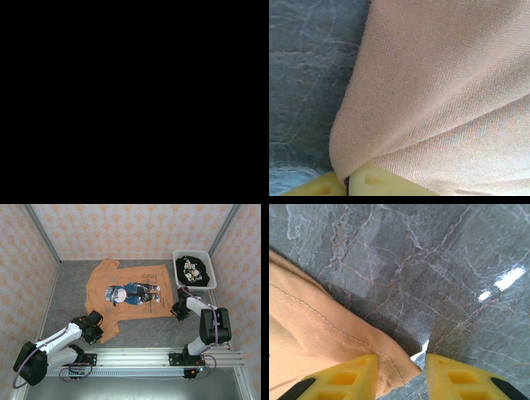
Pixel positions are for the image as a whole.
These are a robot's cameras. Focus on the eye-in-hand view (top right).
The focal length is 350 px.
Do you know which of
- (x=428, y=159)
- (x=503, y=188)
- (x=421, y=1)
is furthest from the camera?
(x=503, y=188)

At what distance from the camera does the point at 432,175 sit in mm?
110

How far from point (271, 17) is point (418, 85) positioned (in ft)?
0.13

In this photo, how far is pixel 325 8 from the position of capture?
0.241ft

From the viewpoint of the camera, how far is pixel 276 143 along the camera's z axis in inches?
3.67

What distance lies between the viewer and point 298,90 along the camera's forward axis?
0.09 metres

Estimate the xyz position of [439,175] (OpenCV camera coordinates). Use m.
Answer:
(0.012, 0.023, 0.111)

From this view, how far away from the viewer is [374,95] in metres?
0.09

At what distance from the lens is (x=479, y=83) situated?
9.5 centimetres

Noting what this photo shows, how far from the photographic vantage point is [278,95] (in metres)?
0.08

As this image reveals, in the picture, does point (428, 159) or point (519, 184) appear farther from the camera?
point (519, 184)

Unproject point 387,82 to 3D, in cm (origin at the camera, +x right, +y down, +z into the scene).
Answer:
(-0.3, -0.4, 8.6)

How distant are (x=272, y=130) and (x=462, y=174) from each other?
5.9 cm

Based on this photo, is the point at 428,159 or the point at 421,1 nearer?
the point at 421,1

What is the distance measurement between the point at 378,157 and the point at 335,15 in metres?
0.04

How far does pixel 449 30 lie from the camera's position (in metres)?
0.08

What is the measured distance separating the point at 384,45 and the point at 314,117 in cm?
2.8

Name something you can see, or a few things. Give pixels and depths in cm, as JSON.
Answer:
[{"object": "orange cloth", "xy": [506, 18], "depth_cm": 8.5}]
